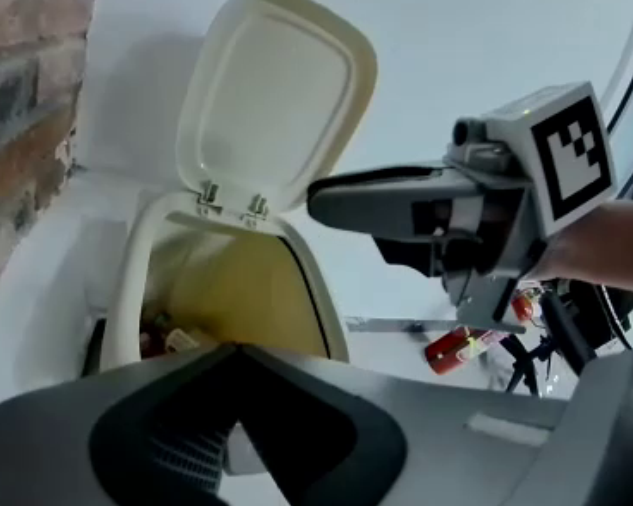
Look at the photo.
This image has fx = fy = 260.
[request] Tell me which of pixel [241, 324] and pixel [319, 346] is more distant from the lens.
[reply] pixel [241, 324]
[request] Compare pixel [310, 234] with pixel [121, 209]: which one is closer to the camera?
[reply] pixel [121, 209]
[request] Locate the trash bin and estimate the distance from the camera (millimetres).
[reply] [129, 293], 159 mm
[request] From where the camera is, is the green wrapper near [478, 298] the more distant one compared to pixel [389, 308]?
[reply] green wrapper not found
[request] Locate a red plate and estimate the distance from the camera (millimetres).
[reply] not in this picture
